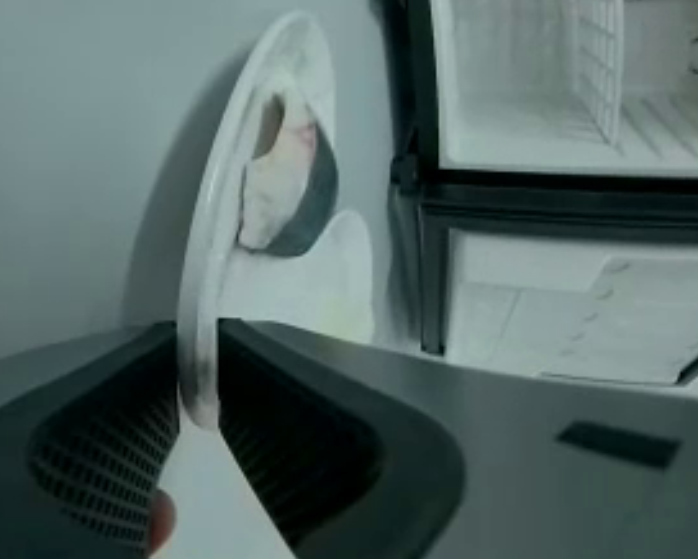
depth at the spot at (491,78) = 0.514 m
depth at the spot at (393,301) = 0.532 m
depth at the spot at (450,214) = 0.400 m
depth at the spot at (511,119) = 0.465 m
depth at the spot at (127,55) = 0.084 m
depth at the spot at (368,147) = 0.334 m
